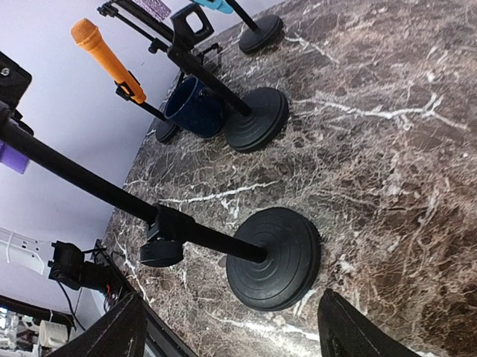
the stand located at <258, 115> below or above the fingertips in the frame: above
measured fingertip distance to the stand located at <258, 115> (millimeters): 289
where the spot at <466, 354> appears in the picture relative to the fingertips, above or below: below
